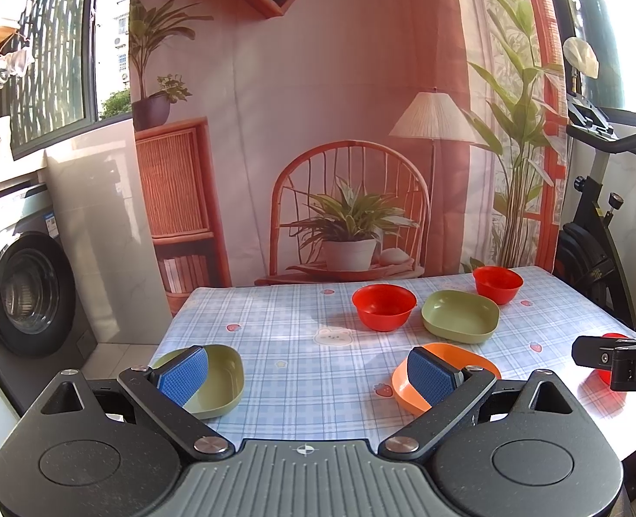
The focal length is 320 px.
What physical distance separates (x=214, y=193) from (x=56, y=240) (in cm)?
92.9

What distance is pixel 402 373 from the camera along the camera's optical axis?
43.3cm

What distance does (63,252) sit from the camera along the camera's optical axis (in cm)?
106.2

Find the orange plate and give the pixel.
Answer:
(455, 356)

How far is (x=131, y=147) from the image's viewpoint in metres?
1.04

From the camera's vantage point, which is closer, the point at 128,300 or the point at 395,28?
the point at 395,28

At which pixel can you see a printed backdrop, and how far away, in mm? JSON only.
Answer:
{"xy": [334, 131], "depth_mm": 733}

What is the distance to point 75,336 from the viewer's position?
3.778 feet

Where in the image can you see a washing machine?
[22, 292]

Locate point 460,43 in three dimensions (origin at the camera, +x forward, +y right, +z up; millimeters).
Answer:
(646, 373, 563)

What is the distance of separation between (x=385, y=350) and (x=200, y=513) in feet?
1.69

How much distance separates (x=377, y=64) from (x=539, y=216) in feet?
2.17

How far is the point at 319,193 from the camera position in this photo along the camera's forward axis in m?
0.79

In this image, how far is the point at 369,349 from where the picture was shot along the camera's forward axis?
20.76 inches

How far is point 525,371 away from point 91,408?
55.8cm

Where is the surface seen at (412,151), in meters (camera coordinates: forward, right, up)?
(0.759, 0.238, 0.269)

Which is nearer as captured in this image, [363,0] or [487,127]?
[363,0]

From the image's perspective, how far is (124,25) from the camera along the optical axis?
948 mm

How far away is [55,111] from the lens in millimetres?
1088

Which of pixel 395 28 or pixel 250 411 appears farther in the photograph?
pixel 395 28
